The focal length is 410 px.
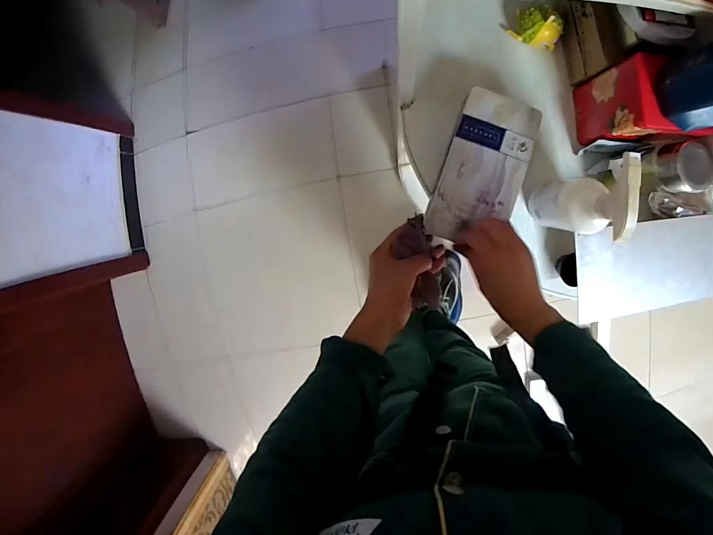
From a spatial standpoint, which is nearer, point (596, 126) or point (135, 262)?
point (596, 126)

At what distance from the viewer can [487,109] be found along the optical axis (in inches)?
18.32

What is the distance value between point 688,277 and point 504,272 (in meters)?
0.33

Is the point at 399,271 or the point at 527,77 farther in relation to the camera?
the point at 527,77

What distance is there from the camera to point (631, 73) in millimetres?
351

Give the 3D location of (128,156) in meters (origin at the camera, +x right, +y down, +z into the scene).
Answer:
(-0.942, -0.427, 1.417)

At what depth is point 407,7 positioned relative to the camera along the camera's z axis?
52.2 cm

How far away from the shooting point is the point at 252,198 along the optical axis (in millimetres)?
1475

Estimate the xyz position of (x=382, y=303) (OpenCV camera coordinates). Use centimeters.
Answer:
(2.8, 3.9, 43.6)

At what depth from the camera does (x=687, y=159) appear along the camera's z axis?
1.207ft

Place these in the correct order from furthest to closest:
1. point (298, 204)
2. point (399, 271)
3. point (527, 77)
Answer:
point (298, 204) > point (527, 77) > point (399, 271)

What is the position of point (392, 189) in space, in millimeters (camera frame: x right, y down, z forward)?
(121, -273, 1413)

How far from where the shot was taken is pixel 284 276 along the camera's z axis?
1.53 meters

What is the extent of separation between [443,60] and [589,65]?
8.25 inches

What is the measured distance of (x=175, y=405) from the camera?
156.6cm

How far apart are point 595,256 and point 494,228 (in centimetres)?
17.0

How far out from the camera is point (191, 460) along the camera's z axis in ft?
5.27

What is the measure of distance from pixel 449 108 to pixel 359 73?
976mm

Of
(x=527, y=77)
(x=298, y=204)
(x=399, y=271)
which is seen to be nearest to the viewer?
(x=399, y=271)

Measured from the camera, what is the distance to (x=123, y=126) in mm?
1448

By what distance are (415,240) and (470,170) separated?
11.3 centimetres

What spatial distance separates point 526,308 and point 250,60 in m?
1.44
